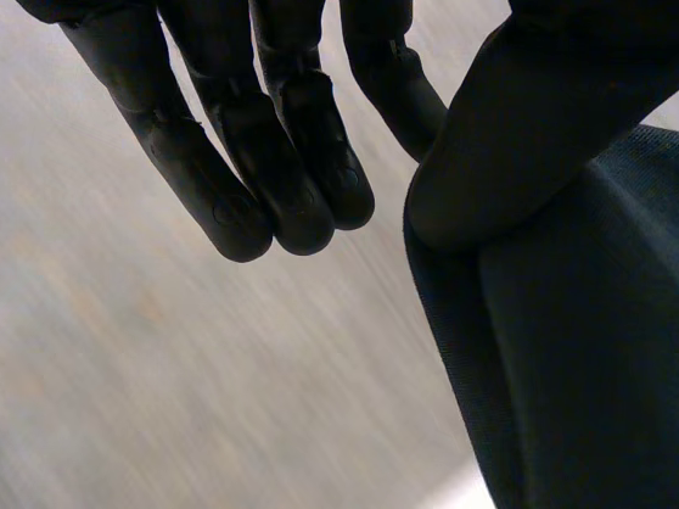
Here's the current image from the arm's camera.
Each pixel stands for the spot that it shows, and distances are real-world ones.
### Kindly provide the distance between point (16, 225) and point (140, 160).
14.8 cm

### Tell me the distance from the camera to point (140, 160).
55.8 cm

### Estimate the distance between the camera and point (411, 431).
60.0 cm

